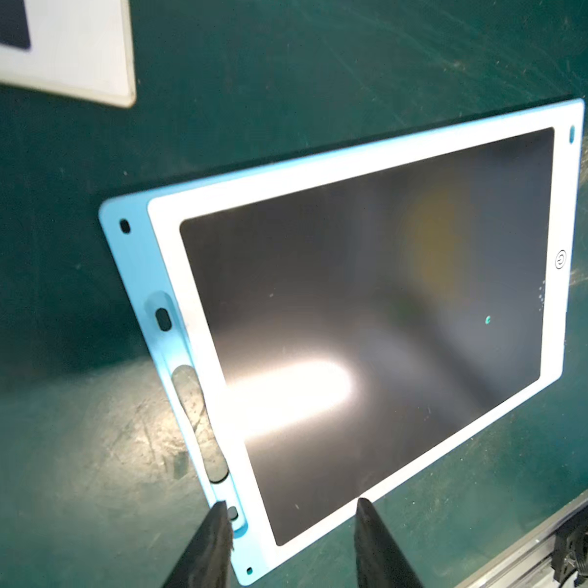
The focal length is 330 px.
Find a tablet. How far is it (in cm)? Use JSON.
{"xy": [351, 282], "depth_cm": 16.5}
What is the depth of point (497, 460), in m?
0.266
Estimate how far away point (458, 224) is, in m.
0.185
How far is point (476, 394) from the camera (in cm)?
23.0
